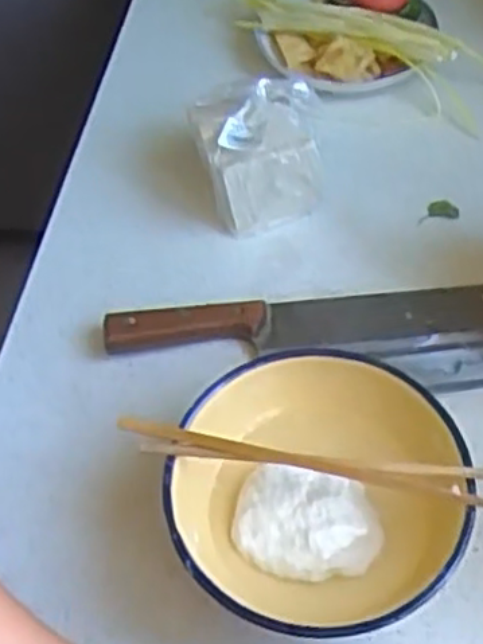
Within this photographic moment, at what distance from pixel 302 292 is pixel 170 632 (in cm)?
26.5

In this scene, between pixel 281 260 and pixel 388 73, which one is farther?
pixel 388 73

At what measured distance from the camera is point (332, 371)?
1.794ft

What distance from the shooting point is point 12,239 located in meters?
1.749

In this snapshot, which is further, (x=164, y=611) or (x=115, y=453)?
(x=115, y=453)

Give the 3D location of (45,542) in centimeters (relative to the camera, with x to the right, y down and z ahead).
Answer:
(-12.7, 14.2, 58.7)

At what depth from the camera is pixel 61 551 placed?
0.581m

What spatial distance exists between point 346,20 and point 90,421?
45.2 centimetres

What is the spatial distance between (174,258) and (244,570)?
0.278 meters

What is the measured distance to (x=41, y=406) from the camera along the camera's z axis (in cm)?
63.8

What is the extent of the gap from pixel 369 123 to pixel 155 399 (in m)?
0.341

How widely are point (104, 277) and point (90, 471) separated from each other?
16.5cm

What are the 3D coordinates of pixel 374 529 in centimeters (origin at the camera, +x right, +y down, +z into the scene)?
(8.0, 12.3, 52.9)

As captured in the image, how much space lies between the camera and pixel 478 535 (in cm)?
54.3

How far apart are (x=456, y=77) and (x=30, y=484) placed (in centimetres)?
54.5

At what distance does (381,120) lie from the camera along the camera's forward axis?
2.604 feet

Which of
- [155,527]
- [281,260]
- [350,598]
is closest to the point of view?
[350,598]

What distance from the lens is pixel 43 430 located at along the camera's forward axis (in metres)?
0.630

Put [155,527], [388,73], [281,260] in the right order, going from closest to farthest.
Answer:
[155,527] → [281,260] → [388,73]

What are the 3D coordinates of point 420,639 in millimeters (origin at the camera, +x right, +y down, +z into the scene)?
(105, 184, 519)

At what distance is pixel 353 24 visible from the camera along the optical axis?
808 mm

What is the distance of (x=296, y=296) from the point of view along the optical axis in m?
0.672
